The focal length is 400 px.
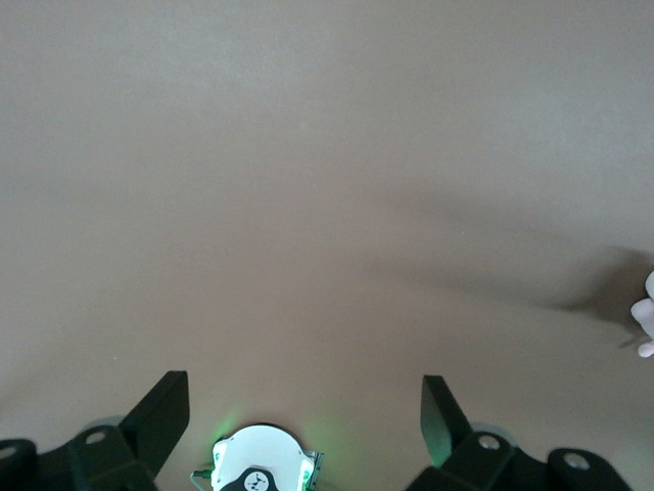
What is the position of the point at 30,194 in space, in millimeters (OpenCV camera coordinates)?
(-454, -83, 594)

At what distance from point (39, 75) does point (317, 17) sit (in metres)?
0.390

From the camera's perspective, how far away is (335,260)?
0.599 metres

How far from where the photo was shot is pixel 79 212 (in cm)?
59.9

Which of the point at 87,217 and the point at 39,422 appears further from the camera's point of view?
the point at 39,422

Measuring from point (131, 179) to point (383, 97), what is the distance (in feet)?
1.247

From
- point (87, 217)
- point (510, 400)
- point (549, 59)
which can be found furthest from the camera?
point (510, 400)

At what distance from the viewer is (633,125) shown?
1.705ft

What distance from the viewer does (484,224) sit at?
57.0cm

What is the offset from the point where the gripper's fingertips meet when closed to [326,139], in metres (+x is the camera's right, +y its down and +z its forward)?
(0.006, -0.214, 0.382)

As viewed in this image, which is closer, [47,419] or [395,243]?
[395,243]

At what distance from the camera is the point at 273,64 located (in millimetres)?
520

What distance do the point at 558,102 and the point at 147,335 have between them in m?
0.706

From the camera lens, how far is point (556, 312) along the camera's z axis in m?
0.605

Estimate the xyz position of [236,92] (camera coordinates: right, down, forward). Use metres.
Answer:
(-0.126, -0.213, 0.534)

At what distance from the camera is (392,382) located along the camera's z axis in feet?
2.159

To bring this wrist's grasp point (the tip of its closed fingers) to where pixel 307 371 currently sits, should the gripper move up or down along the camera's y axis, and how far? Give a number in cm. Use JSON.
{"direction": "down", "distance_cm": 14.2}

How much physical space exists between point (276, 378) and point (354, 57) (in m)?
0.508

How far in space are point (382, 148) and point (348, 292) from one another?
219 mm

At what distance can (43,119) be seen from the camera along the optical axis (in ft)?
1.834

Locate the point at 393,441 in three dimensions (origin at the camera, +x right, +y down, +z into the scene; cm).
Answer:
(11.3, 33.8, 69.5)

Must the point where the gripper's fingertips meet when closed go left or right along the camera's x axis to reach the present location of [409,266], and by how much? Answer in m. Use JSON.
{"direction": "right", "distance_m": 0.129}

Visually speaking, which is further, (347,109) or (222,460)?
(222,460)

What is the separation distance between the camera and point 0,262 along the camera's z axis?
631mm

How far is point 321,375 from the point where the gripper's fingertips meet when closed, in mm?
520

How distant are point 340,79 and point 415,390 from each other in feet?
1.631

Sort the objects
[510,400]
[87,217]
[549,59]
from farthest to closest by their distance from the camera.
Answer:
[510,400]
[87,217]
[549,59]
